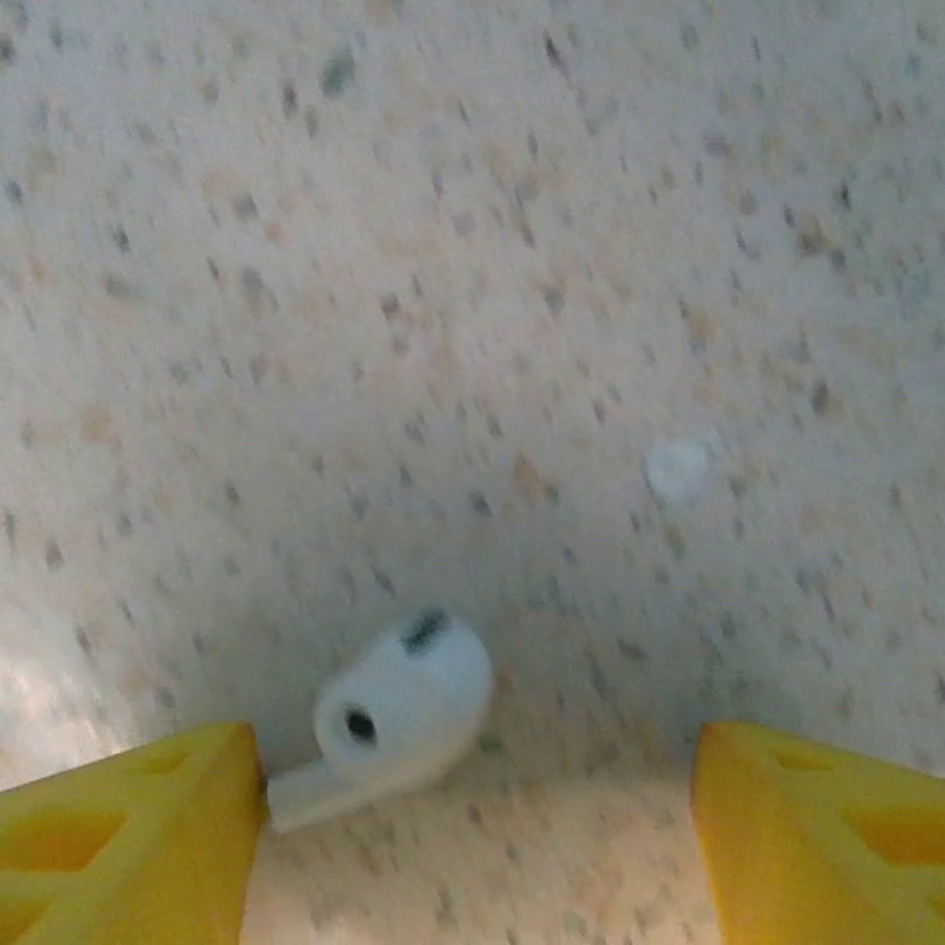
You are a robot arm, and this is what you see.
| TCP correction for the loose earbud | 1 cm left, 1 cm up |
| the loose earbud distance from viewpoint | 9 cm |
